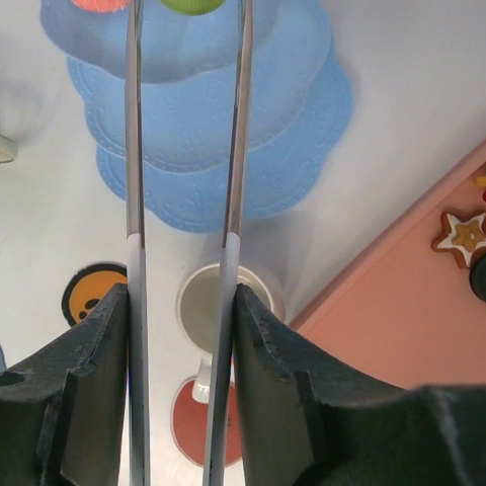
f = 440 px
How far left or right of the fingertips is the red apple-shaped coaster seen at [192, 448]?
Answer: 5 millimetres right
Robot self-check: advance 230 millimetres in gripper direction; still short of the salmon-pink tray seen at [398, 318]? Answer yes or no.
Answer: No
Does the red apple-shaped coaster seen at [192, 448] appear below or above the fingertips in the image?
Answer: Below
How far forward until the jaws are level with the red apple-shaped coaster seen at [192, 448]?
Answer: 30 millimetres
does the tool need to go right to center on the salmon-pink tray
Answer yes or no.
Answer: Yes
